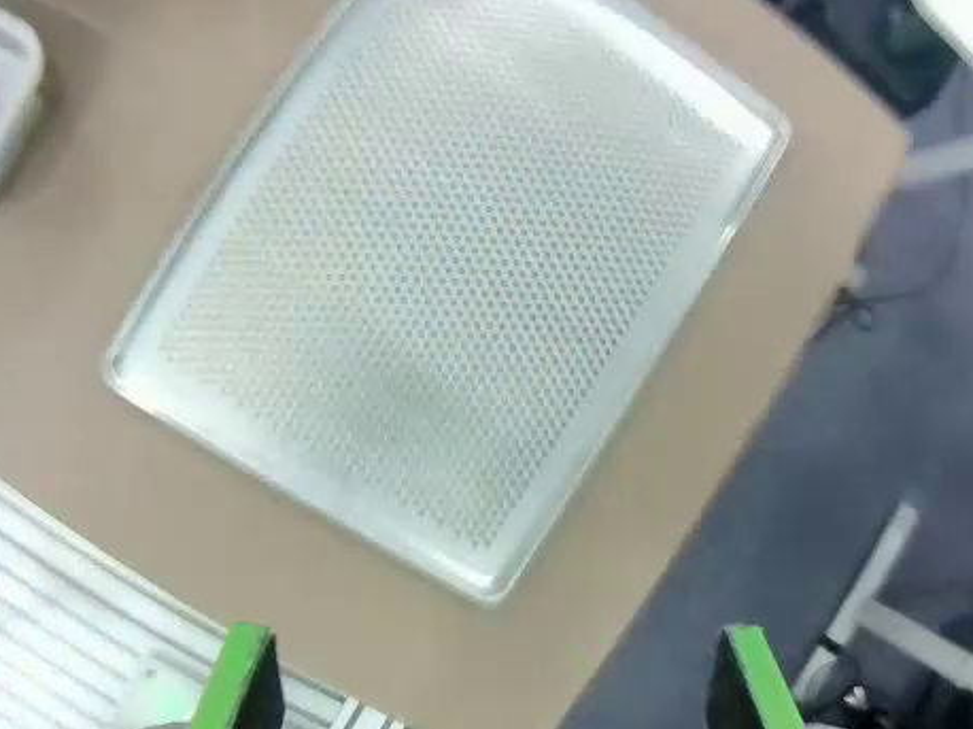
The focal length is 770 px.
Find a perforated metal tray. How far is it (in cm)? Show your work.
Location: (423, 290)
Endpoints: (258, 122), (647, 369)
Apparent size = sqrt((647 - 258)^2 + (369 - 122)^2) = 461 px
Actual size: about 30.7 cm
Depth = focal length * actual size / apparent size = 770 * 30.7 / 461 = 51.3 cm
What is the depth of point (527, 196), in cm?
49.4
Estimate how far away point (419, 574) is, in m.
0.513
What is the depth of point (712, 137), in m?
0.508
